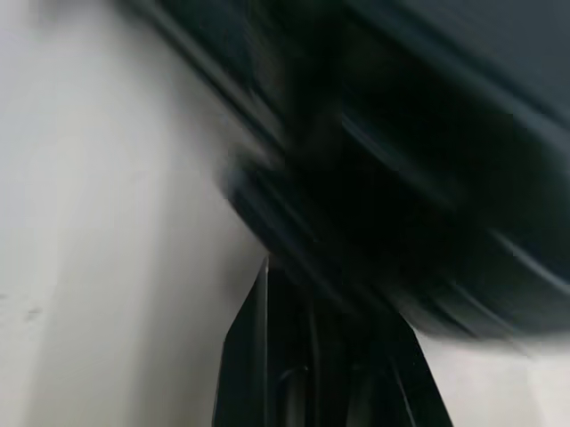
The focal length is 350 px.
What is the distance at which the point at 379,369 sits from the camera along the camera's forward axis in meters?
0.061

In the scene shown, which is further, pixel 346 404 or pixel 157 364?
pixel 157 364

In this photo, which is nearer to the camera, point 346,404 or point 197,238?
point 346,404

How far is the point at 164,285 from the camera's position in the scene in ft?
0.304

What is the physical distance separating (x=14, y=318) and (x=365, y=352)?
0.091 meters

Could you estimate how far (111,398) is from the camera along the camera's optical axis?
0.082m

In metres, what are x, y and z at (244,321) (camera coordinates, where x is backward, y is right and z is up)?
(-0.065, -0.008, -0.020)

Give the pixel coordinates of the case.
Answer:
(427, 132)

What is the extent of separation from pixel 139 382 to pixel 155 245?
34 millimetres

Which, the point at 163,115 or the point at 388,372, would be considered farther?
the point at 163,115

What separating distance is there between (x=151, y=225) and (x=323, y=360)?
6.2cm

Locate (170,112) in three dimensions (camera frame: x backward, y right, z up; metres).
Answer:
(-0.106, -0.035, 0.031)

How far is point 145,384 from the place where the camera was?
0.085 metres

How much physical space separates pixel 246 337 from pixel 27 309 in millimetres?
70

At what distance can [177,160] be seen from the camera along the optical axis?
0.334 ft

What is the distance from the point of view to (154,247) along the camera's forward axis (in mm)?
96

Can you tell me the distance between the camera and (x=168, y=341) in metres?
0.089

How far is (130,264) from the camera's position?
3.71 inches
